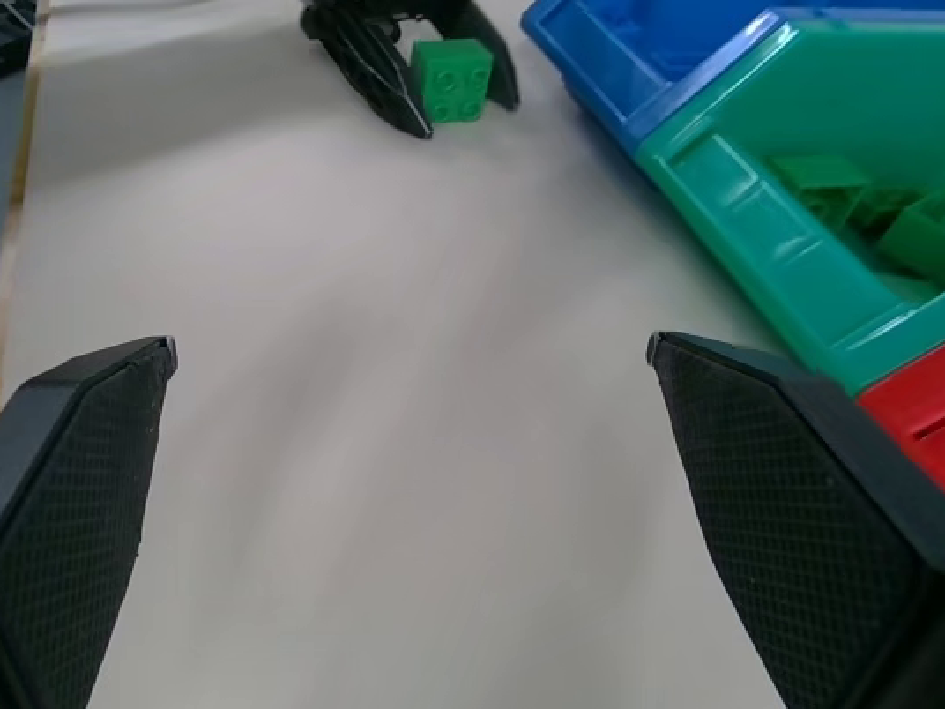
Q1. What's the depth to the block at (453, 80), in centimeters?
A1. 30.2

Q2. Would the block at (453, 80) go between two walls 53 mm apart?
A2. Yes

